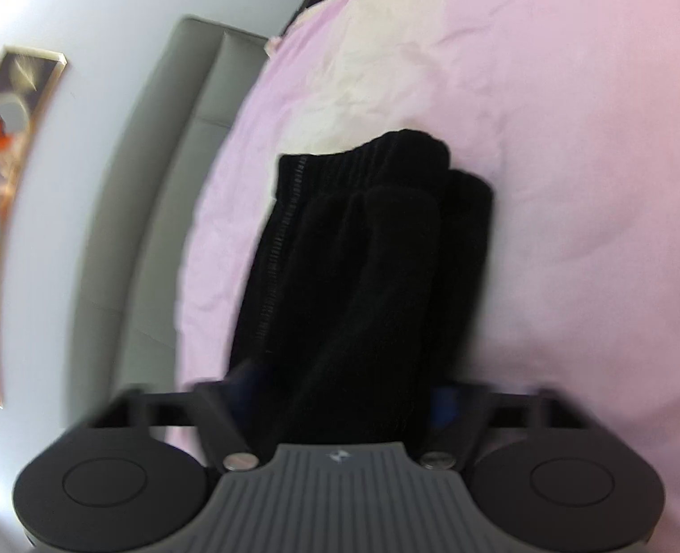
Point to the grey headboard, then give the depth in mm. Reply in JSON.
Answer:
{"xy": [166, 186], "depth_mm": 801}

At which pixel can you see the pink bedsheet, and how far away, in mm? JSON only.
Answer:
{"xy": [568, 164], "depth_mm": 99}

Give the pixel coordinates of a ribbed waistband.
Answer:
[363, 159]

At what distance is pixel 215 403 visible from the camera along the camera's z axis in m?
0.079

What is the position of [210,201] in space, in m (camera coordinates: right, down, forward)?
(-0.224, -0.131, 0.544)

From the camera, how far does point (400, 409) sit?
10.4cm

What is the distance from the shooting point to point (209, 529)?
38 mm

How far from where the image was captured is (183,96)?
0.803m

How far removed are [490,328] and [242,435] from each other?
3.72 inches

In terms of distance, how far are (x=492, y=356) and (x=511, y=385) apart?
0.013 metres

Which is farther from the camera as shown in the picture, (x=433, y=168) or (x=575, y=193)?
(x=433, y=168)

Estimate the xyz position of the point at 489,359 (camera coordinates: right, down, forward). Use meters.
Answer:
(0.056, 0.031, 0.116)

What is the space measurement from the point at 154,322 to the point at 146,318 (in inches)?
1.11

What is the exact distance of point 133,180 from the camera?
809 mm

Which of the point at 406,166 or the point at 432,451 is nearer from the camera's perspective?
the point at 432,451

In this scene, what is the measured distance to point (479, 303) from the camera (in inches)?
4.39

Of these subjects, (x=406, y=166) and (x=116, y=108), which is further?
(x=116, y=108)

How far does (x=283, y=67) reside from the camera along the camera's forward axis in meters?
0.401

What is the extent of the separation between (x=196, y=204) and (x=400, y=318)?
2.701 ft

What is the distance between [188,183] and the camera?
31.50 inches
